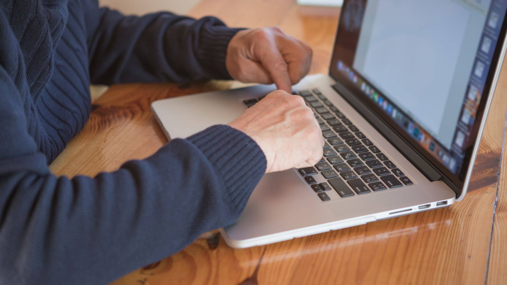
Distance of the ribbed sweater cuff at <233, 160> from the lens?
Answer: 74.5 cm
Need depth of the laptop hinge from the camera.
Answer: 91.3 cm
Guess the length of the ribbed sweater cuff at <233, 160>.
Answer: 8.8 cm
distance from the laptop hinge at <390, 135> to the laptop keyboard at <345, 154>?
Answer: 8.6 cm
